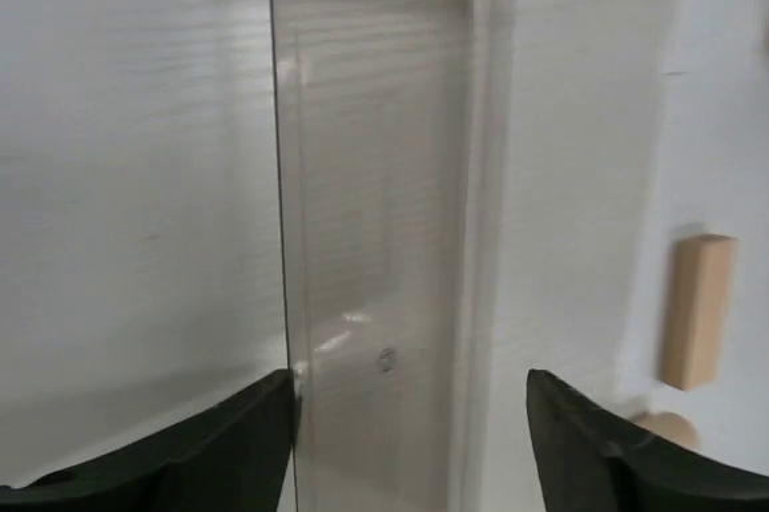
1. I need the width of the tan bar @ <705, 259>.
29 mm
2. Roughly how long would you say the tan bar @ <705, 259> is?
77 mm
